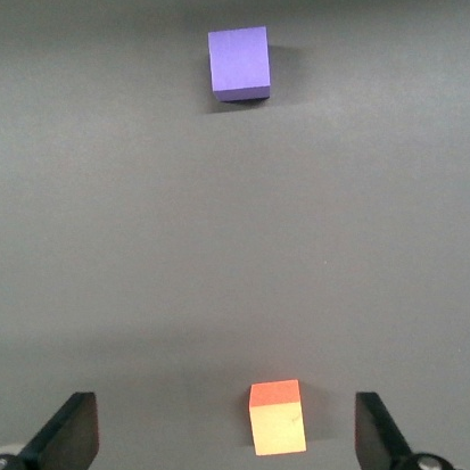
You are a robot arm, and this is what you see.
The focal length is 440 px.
The picture puts the purple block at a depth of 48.3 centimetres.
Edge to edge, the purple block spans 6.3 centimetres.
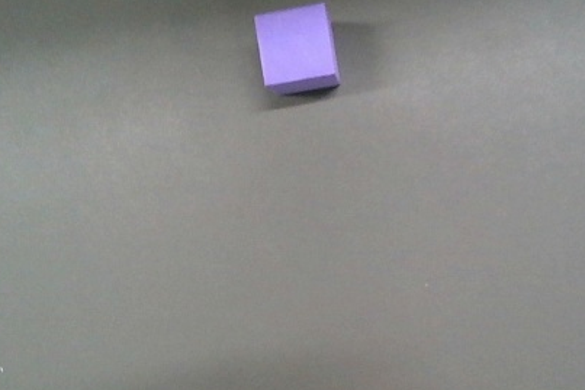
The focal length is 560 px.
The picture puts the purple block at a depth of 50.6 centimetres.
